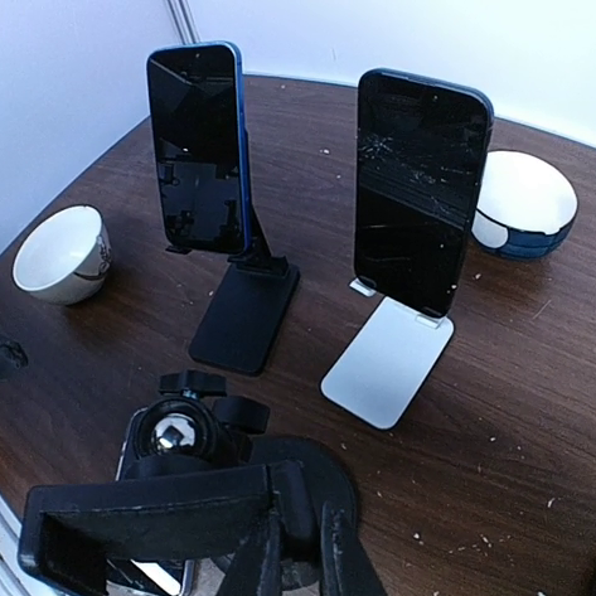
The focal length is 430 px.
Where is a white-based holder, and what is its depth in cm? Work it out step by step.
Pixel: (381, 371)
Endpoints: (355, 337), (423, 381)
Size in pixels = √((423 − 355)² + (381 − 337)²) = 81 px
True size ≈ 6.6 cm
Distance = focal length × true size / size in pixels = 430 × 6.6 / 81 = 35.0 cm
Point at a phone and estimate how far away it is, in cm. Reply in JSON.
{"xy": [422, 126], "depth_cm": 18.9}
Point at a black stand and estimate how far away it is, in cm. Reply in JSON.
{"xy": [238, 330], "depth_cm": 37.0}
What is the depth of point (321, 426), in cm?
31.4
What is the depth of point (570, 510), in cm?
23.6
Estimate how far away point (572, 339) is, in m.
0.311
